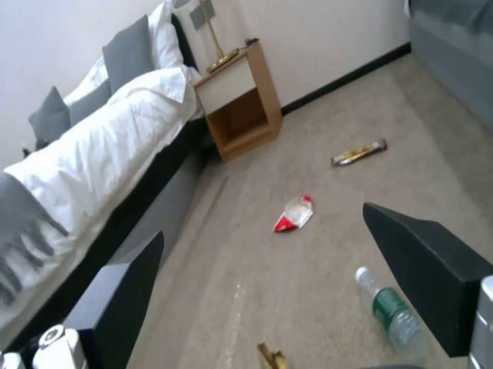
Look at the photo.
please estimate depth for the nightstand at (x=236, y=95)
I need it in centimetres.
152.3 centimetres or so.
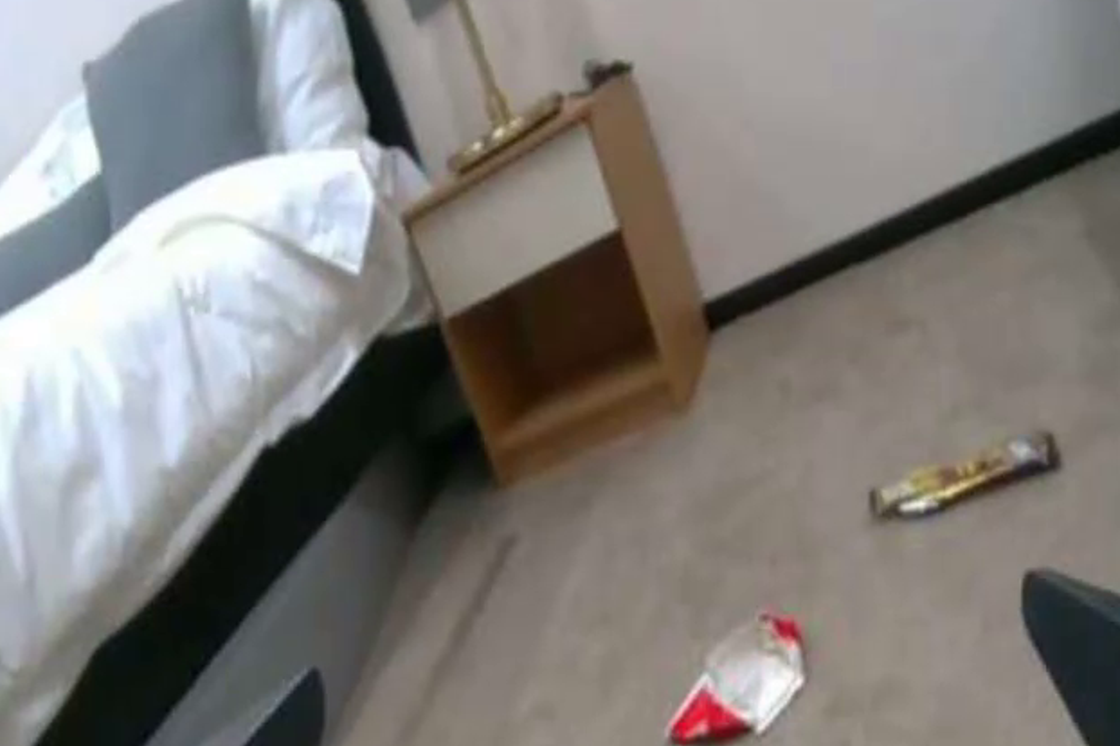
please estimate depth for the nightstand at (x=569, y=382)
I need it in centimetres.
177.1 centimetres or so.
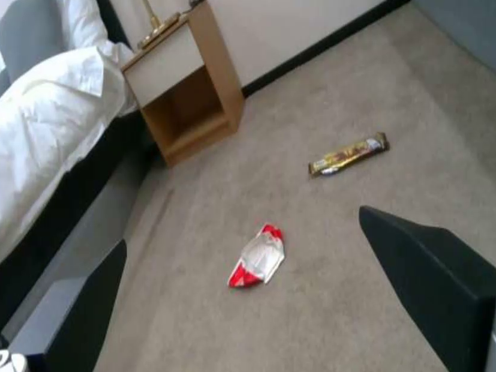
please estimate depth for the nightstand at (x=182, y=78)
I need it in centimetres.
130.6 centimetres or so.
